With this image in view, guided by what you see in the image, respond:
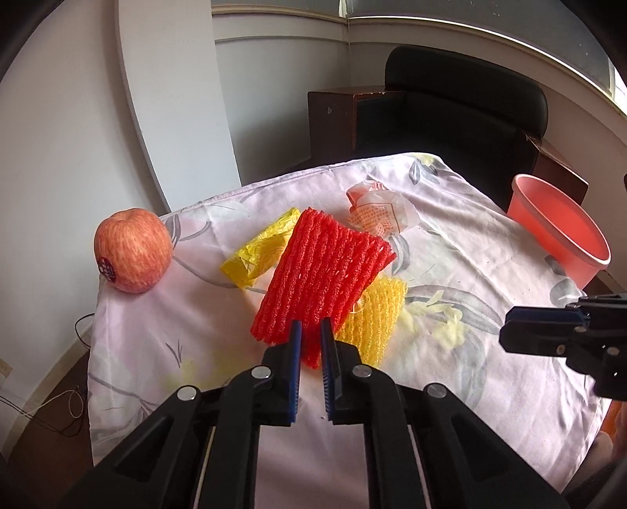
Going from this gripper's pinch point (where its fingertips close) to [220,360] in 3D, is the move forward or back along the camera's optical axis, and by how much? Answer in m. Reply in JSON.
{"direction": "forward", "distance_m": 0.022}

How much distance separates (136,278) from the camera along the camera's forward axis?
170 millimetres

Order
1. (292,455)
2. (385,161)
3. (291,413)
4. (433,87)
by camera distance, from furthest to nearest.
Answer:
1. (433,87)
2. (385,161)
3. (292,455)
4. (291,413)

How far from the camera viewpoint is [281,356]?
0.303 ft

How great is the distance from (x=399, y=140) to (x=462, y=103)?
40.7 cm

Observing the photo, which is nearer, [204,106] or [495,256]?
[495,256]

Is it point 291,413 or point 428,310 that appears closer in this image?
point 291,413

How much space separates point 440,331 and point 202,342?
0.179 m

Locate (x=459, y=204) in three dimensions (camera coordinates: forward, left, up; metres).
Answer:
(0.258, -0.187, 0.078)

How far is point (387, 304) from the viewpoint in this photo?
0.547 feet

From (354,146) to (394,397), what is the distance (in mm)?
789

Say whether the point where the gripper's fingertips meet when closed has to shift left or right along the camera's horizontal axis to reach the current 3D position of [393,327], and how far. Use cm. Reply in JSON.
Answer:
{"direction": "right", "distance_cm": 5.9}

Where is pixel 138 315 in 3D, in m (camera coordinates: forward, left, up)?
(0.176, 0.158, -0.045)

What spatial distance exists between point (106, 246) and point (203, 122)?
0.608m

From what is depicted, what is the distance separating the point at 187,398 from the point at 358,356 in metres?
0.067

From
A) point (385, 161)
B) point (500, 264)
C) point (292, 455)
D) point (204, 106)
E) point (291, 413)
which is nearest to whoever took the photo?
point (291, 413)

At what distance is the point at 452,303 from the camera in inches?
6.90

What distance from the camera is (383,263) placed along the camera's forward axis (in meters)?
0.144

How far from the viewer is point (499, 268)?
19.6cm

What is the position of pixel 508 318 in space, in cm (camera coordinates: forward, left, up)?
(10.8, -11.9, -3.2)

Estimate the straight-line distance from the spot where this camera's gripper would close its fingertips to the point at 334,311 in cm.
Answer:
1.6

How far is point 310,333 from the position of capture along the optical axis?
0.132 m

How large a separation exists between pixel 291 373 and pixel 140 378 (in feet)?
0.476

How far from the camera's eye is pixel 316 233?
0.148 meters

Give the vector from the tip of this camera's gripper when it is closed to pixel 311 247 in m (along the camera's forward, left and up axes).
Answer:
(0.016, 0.000, 0.046)

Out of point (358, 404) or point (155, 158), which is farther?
point (155, 158)

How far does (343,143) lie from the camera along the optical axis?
721mm
